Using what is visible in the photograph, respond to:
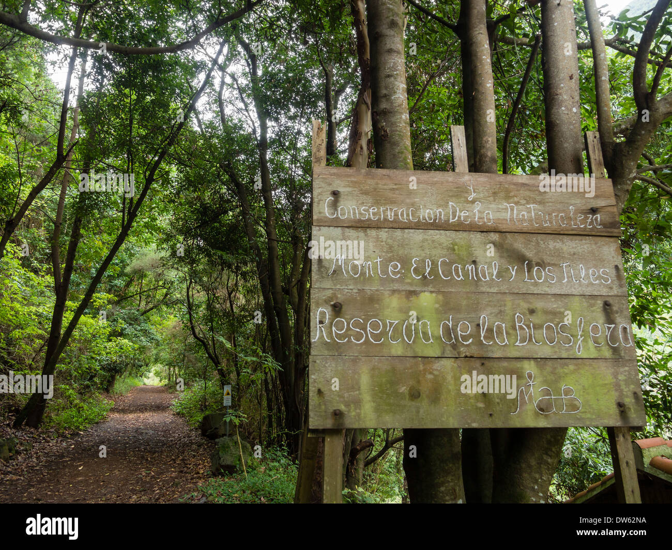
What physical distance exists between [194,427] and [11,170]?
24.9ft

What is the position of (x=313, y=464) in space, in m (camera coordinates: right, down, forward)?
(-0.14, 1.14, 2.39)

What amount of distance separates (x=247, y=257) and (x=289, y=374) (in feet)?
8.49

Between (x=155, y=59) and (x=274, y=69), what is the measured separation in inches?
86.1

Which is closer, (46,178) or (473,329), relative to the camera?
(473,329)

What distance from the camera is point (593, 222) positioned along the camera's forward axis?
220 cm

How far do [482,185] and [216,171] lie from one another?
6.62m

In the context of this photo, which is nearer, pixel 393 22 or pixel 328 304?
pixel 328 304

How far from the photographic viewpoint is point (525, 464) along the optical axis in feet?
7.46

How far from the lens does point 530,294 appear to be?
208 centimetres

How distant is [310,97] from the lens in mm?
7562

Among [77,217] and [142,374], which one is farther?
[142,374]

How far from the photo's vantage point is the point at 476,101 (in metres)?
2.68

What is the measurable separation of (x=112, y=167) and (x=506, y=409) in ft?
28.5

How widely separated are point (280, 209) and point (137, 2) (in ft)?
13.6

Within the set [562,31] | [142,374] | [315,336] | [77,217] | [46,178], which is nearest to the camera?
[315,336]

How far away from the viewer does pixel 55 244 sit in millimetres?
8695

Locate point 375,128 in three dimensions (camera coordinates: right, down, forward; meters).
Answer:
(0.26, -0.97, 2.62)

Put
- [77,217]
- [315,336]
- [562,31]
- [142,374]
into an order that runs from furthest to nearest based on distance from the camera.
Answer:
[142,374] → [77,217] → [562,31] → [315,336]

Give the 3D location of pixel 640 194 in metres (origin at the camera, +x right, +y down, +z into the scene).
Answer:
(2.83, -0.75, 3.68)

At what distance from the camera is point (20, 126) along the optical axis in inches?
266

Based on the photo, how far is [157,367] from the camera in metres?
30.2

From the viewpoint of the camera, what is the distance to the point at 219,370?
9.31m
